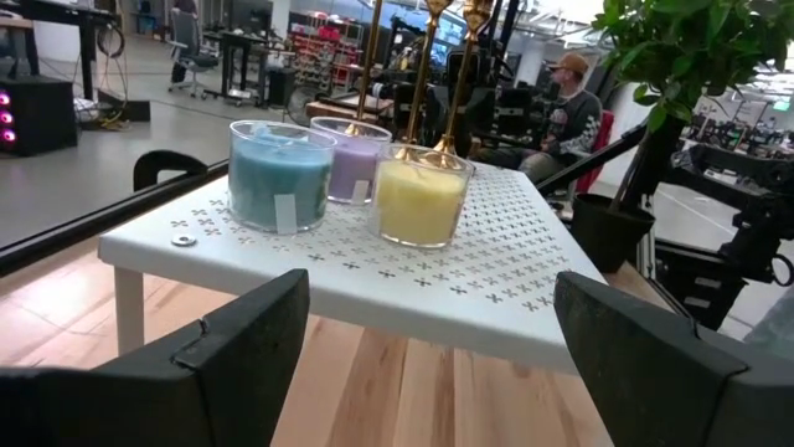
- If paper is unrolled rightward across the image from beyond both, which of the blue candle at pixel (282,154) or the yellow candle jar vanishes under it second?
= the yellow candle jar
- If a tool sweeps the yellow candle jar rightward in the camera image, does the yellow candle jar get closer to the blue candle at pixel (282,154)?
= no
